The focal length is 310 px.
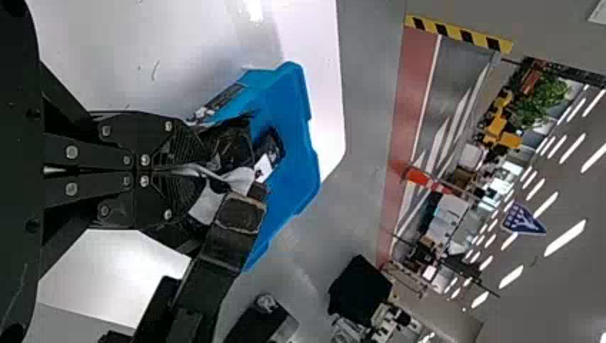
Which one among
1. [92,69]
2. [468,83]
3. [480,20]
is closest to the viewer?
[92,69]

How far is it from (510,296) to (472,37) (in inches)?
200.76

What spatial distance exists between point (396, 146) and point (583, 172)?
14.958ft

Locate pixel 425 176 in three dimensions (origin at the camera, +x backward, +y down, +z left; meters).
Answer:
(-4.965, 0.099, -1.959)

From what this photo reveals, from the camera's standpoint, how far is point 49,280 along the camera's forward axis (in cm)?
35.8

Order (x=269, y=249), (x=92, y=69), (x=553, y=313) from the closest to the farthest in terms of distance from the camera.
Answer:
(x=92, y=69) < (x=269, y=249) < (x=553, y=313)

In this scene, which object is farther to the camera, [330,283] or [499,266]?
[499,266]

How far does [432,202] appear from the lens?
8.22 m

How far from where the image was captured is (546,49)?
6.427ft

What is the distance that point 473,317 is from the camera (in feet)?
20.63

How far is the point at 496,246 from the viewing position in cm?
740.9

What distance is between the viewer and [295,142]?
1.775 feet

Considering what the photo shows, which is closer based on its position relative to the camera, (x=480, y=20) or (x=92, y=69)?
(x=92, y=69)

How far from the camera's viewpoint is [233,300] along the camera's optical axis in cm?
249.4

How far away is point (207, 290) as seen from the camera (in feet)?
0.86

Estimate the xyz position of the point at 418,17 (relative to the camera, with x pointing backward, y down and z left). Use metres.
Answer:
(-2.369, -1.179, -0.885)

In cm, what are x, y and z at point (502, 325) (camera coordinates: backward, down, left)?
(-506.3, 256.6, -329.1)

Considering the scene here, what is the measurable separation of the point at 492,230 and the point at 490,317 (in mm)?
3214

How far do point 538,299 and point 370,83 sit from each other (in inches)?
174.90

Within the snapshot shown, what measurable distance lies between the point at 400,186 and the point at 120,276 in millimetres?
5175

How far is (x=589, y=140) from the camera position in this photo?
654.6cm

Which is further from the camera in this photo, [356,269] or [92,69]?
[356,269]

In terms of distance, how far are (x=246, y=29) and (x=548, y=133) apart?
11861mm
